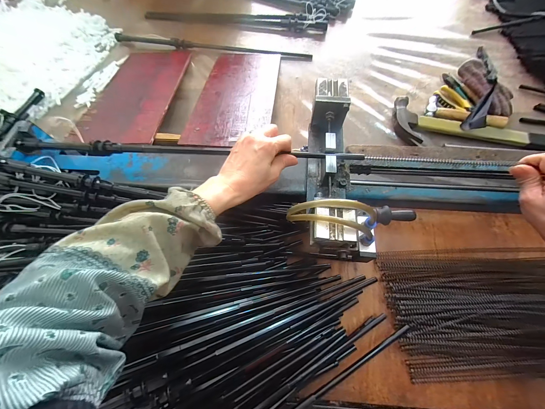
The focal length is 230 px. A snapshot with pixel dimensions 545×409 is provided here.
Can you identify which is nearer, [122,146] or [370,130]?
[122,146]

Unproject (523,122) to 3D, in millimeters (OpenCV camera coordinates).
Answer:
(555, -181, 515)

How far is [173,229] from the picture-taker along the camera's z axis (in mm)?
224

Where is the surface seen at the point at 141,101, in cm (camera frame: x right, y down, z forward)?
(-29.3, -22.8, 51.8)

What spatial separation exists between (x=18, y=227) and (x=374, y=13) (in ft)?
3.290

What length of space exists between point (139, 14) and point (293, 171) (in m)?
0.772

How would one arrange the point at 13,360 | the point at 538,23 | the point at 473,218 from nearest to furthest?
the point at 13,360
the point at 473,218
the point at 538,23

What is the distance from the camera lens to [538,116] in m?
0.532

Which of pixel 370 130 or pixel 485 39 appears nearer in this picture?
pixel 370 130

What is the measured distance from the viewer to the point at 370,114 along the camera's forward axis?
554mm

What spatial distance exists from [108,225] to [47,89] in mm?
653

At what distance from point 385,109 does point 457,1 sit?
51.8 cm

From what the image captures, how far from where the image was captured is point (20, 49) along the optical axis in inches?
24.77

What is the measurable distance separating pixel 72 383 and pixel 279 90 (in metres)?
0.625

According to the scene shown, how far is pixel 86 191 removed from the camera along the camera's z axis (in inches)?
14.60

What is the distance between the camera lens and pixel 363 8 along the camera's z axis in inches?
28.71

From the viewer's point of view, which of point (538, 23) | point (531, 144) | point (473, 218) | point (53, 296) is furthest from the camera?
point (538, 23)

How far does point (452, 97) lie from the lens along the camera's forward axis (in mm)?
558

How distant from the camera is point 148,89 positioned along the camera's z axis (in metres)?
0.548

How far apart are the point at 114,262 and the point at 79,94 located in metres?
0.641

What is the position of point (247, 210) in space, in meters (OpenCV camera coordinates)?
(-0.048, 0.011, 0.440)

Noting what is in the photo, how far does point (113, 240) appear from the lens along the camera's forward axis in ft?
0.660
